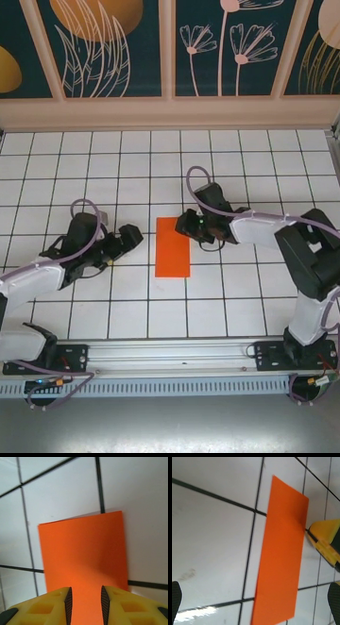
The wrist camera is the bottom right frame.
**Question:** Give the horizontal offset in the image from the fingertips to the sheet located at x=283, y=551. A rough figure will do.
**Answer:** 4 cm right, approximately.

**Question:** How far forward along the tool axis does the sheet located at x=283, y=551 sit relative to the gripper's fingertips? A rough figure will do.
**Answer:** 11 cm along the approach axis.

